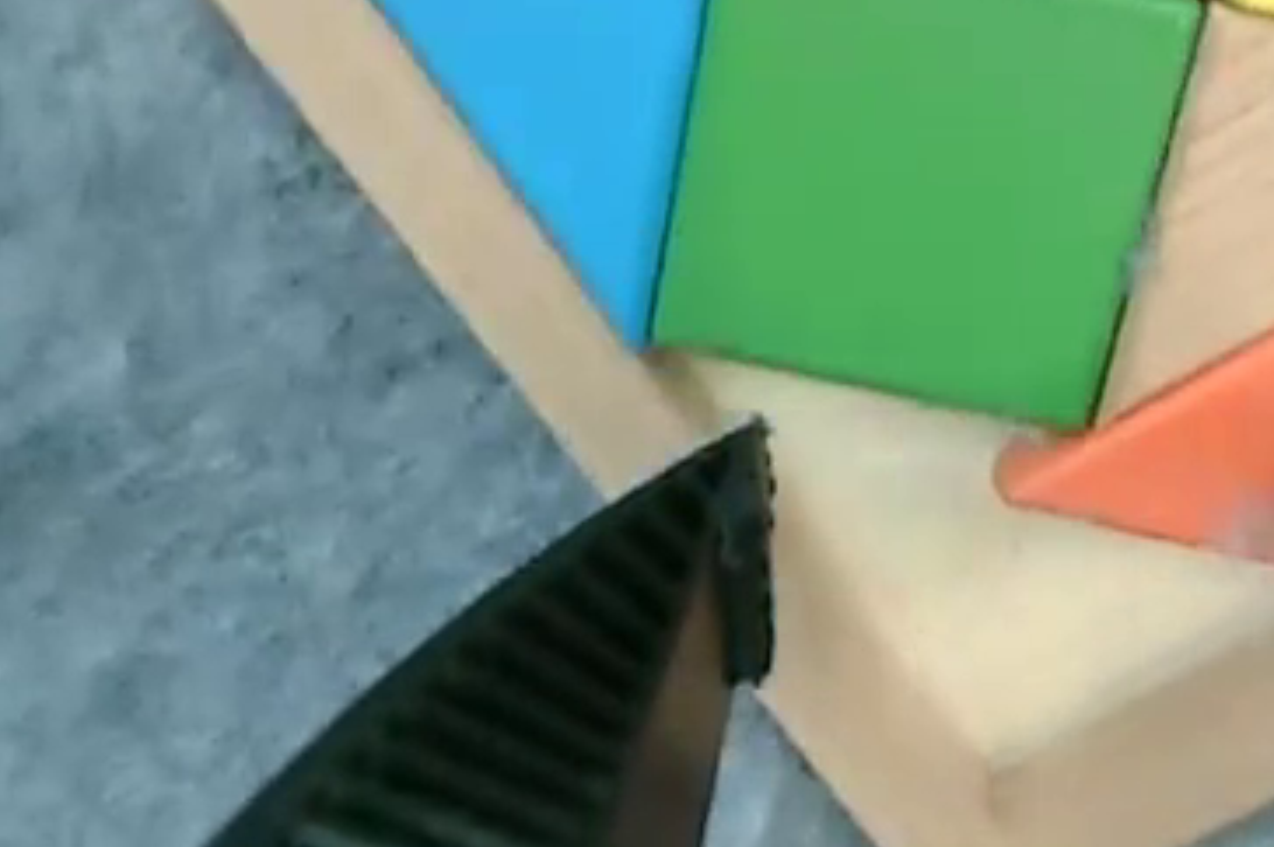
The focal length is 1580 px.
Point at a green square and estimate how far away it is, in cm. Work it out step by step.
Location: (925, 138)
Opposite edges: (691, 121), (1147, 215)
Span in the image = √((1147 - 691)² + (215 - 121)²) = 466 px
True span ≈ 3.5 cm
Distance = focal length · true span / span in the image = 1580 · 3.5 / 466 = 11.9 cm
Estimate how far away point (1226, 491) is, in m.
0.127
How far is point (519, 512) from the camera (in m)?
0.139
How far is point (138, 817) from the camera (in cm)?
15.1
